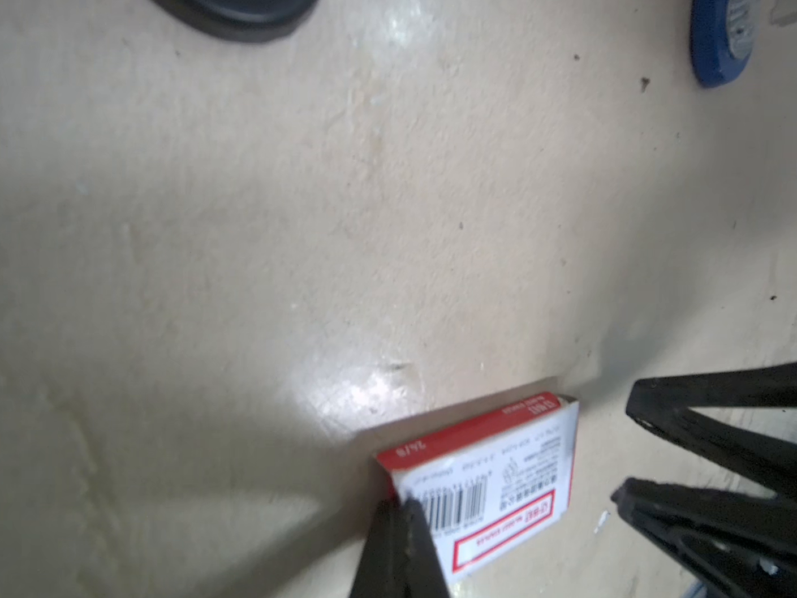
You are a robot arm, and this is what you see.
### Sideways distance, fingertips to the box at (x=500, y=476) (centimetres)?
From here, 3.0 centimetres right.

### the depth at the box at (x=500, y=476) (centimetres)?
Looks like 10.8 centimetres.

